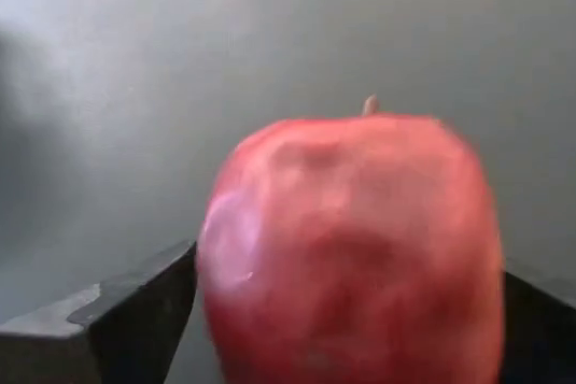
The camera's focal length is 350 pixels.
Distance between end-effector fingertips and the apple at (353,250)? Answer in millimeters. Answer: 40 mm
